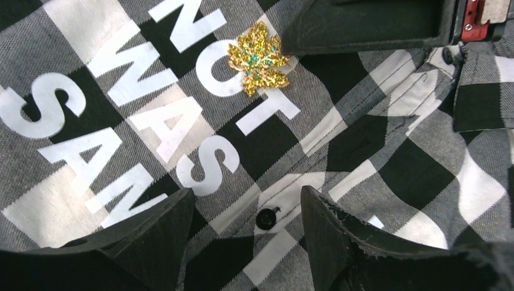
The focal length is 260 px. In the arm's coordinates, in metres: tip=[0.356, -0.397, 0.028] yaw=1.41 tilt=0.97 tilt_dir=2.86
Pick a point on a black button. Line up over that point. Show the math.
Black button: at (267, 218)
Spot straight below the gripper: (245, 191)
Error right in the picture ≈ 0.013 m
Error up in the picture ≈ -0.015 m
Picture right, in the arm's axes = (cos(yaw), sin(yaw)) = (cos(1.41), sin(1.41)) = (0.160, 0.987)
Picture up, in the arm's axes = (-sin(yaw), cos(yaw)) = (-0.987, 0.160)
Move = error right × picture right + error up × picture up = 0.013 × (0.160, 0.987) + (-0.015) × (-0.987, 0.160) = (0.017, 0.010) m
New position = tip + move = (0.356, -0.397) + (0.017, 0.010) = (0.373, -0.387) m
Length of the move = √(0.017² + 0.010²) = 0.01972 m
Lined up before the move (within 0.02 m)? 0.01972 < 0.02, so yes
